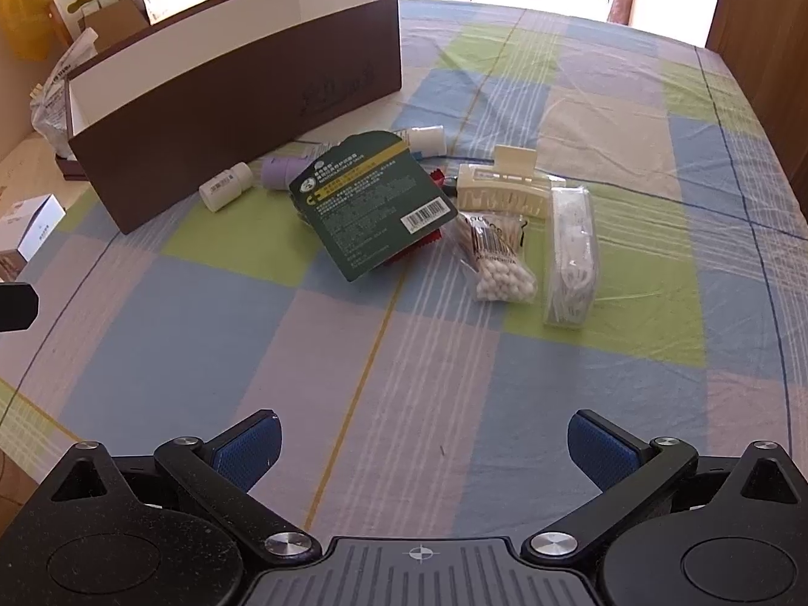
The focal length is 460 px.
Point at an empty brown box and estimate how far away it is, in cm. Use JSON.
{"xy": [228, 97], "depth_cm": 35.2}
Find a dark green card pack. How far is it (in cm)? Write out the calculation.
Position in the image: (370, 201)
Endpoints: (317, 234), (420, 165)
Apparent size = √((420 - 317)² + (234 - 165)²) = 124 px
Physical size ≈ 8.9 cm
Distance = focal length × physical size / apparent size = 460 × 8.9 / 124 = 33.0 cm
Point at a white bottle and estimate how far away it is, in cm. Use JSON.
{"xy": [226, 187], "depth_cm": 36.4}
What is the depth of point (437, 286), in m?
0.318
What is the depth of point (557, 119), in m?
0.436
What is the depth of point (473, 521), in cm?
22.5
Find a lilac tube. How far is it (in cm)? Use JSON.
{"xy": [279, 171], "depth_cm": 36.4}
